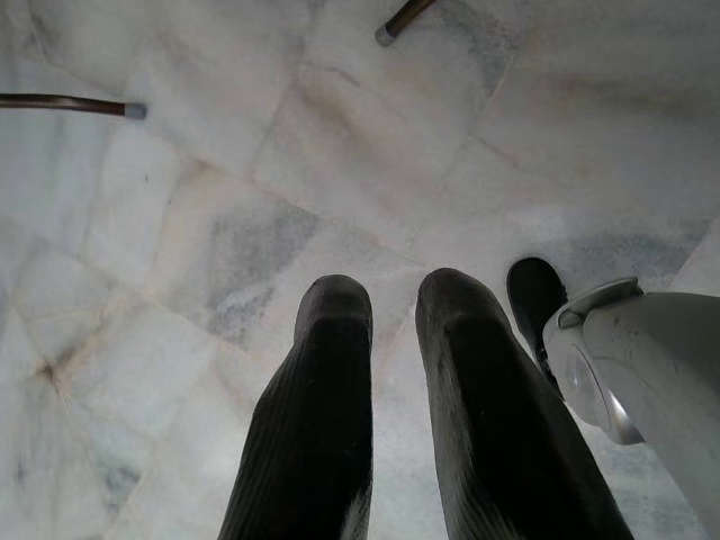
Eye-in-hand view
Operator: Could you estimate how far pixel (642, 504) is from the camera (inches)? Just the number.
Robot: 24.5
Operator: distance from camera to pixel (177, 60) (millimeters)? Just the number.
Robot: 762
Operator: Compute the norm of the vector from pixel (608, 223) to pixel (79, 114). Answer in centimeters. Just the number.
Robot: 90.1
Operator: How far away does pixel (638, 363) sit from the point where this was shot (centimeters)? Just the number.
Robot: 20.5
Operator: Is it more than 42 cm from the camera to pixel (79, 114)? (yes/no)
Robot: yes
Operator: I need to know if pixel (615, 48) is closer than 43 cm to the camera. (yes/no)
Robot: no
